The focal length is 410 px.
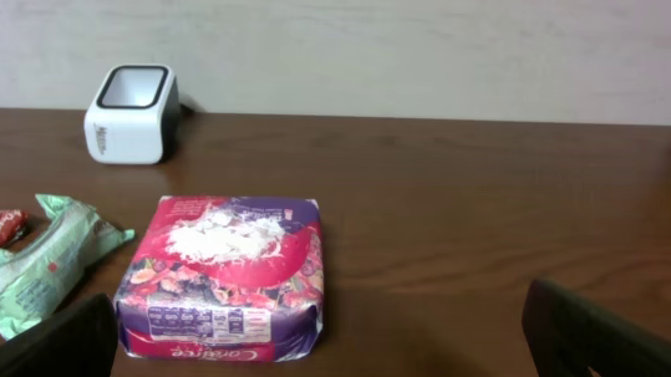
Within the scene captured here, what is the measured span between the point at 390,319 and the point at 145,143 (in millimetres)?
331

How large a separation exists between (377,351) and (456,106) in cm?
43.5

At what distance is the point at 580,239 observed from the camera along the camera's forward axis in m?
0.40

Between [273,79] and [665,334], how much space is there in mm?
502

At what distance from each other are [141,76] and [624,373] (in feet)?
1.75

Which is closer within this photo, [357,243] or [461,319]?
[461,319]

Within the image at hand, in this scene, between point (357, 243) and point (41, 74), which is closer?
point (357, 243)

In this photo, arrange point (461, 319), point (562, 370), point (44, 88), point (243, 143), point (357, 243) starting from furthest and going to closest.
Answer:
1. point (44, 88)
2. point (243, 143)
3. point (357, 243)
4. point (461, 319)
5. point (562, 370)

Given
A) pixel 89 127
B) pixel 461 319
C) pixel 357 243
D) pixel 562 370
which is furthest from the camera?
pixel 89 127

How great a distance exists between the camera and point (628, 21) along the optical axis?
55.5 cm

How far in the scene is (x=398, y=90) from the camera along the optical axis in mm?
597

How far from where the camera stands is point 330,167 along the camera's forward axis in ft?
1.60

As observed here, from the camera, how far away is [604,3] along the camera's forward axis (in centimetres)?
54.1

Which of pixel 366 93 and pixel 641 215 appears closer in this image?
pixel 641 215

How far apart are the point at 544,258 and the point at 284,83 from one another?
1.313ft

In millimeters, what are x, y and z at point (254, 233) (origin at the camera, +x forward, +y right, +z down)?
(286, -58, 32)

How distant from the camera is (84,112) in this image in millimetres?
586

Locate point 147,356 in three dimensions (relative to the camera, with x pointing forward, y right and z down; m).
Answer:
(0.257, -0.122, 0.109)

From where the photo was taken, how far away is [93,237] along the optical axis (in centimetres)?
31.3

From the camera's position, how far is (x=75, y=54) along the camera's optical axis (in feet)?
1.80

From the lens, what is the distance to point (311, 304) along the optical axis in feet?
0.80

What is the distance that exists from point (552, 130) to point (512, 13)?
0.603 feet

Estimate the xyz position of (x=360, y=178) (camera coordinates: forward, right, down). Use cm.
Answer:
(46.9, 2.8, -1.2)
